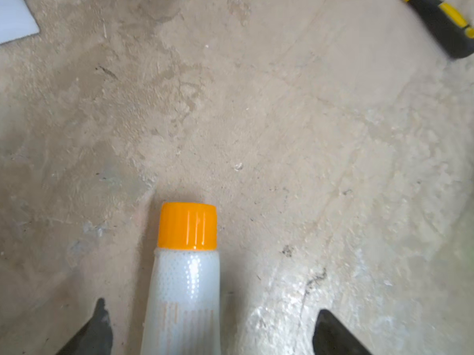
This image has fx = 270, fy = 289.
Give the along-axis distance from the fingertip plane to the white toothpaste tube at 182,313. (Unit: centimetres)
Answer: 1.1 cm.
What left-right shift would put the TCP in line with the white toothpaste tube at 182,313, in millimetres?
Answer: Left: 14 mm.
